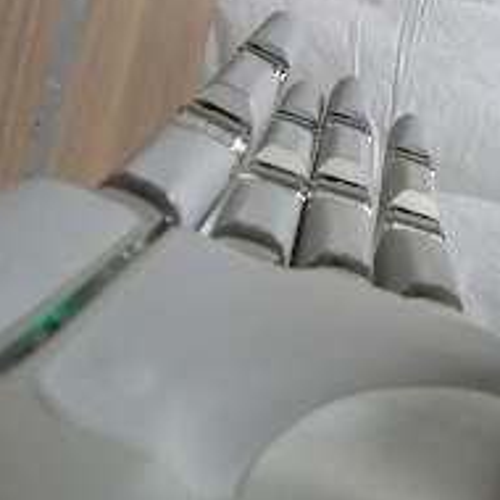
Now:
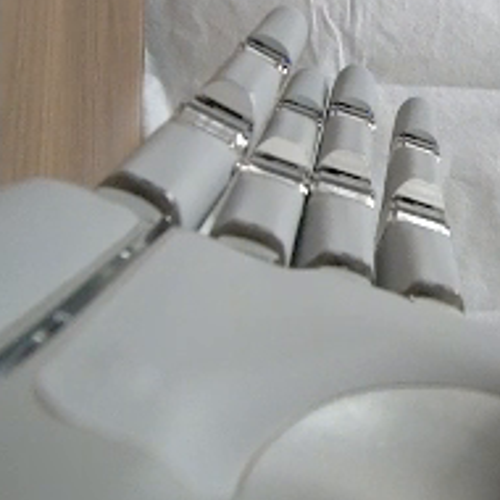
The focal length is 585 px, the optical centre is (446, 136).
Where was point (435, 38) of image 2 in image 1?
[470, 148]
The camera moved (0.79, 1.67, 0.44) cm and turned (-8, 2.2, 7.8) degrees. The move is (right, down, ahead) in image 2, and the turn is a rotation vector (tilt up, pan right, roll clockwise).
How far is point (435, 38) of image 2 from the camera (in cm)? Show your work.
Match in image 1: (470, 148)
Lens distortion: small, but non-square pixels can throw off triangulation
Estimated depth ≈ 56.1 cm
